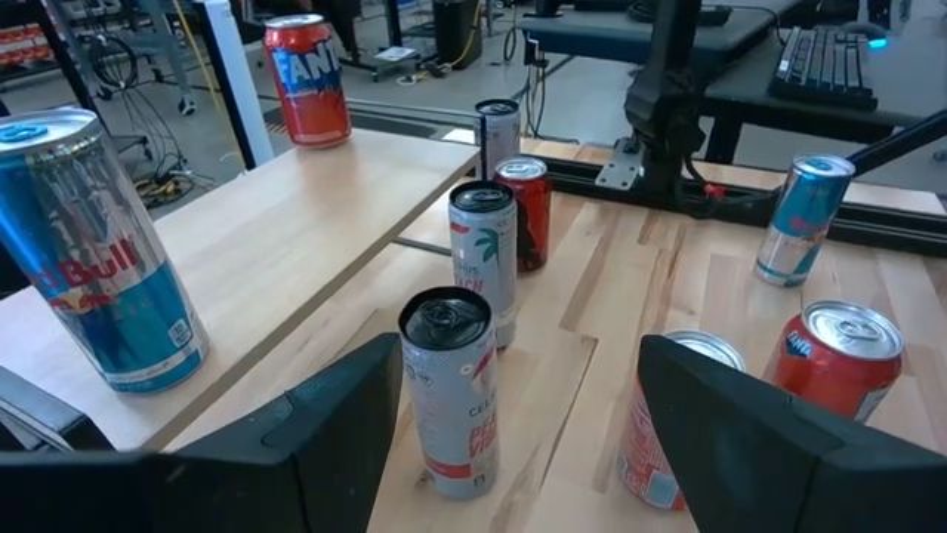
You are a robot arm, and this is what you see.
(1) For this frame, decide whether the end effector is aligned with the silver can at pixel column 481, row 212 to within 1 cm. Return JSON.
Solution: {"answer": false}
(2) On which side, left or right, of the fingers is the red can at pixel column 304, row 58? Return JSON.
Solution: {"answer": "left"}
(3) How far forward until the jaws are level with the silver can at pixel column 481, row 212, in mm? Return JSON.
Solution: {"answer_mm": 274}
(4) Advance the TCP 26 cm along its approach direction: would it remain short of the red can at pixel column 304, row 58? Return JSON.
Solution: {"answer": true}
